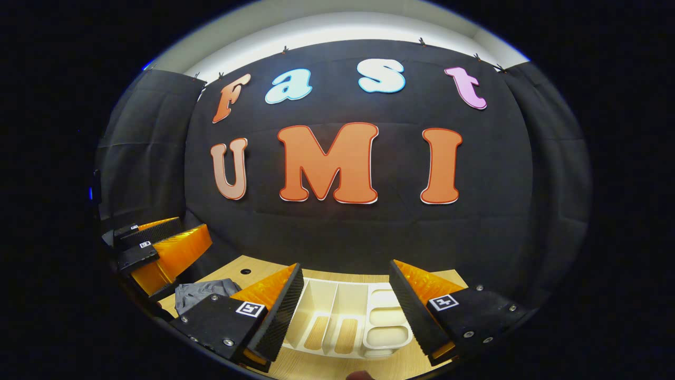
depth at the point at (x=369, y=200): 22.7 inches
the point at (x=460, y=207) to the white bookshelf at (x=337, y=311) straight line: 23.0 inches
nearest pick (the white bookshelf at (x=337, y=311), the point at (x=363, y=225)): The white bookshelf at (x=337, y=311)
